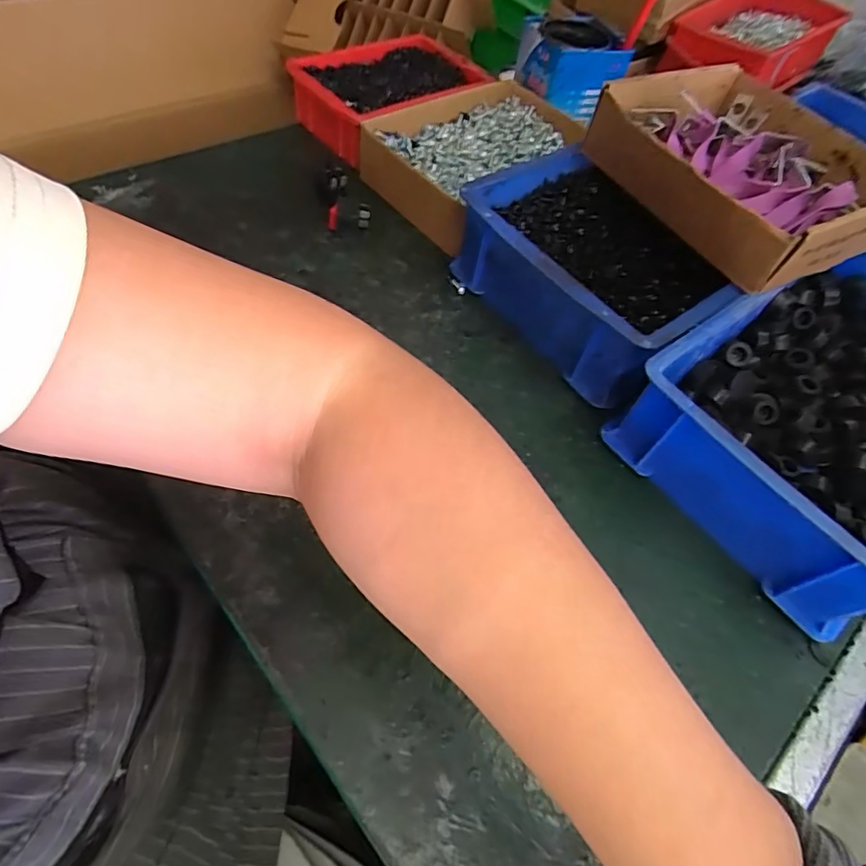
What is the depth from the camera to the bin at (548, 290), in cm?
44.9
